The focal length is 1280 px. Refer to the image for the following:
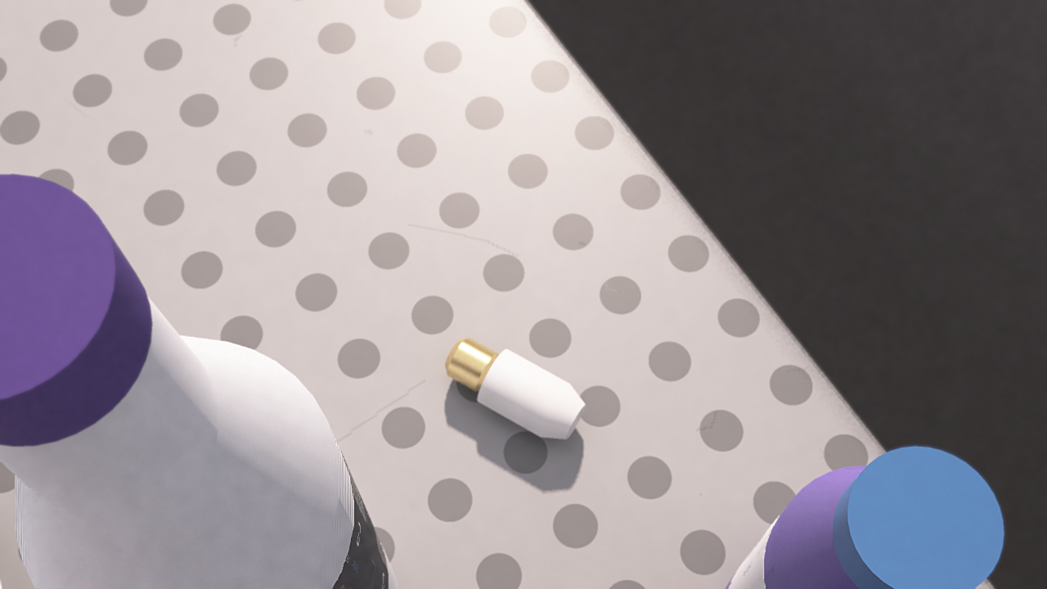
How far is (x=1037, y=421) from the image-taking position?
513 millimetres

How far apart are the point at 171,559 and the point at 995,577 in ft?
1.681

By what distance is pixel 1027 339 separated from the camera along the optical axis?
1.603ft

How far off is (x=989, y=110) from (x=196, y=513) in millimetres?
329

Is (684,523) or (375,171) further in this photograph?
(375,171)

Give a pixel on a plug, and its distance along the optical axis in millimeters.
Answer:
(516, 388), 374 millimeters

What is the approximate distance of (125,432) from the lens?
0.172 metres

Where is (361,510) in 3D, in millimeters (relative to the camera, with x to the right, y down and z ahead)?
(-35, 46, 274)

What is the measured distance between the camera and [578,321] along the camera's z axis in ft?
1.316

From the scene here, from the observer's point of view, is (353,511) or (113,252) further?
(353,511)

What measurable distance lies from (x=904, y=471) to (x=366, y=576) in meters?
0.118

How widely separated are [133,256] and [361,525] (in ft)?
0.578

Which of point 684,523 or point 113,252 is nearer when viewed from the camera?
point 113,252

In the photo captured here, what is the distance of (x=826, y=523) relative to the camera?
0.875ft

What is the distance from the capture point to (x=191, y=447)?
0.192 m

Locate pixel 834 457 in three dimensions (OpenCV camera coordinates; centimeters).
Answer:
(9.3, 4.9, 38.4)

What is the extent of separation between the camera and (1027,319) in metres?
0.481

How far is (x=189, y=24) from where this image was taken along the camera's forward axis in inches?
17.54
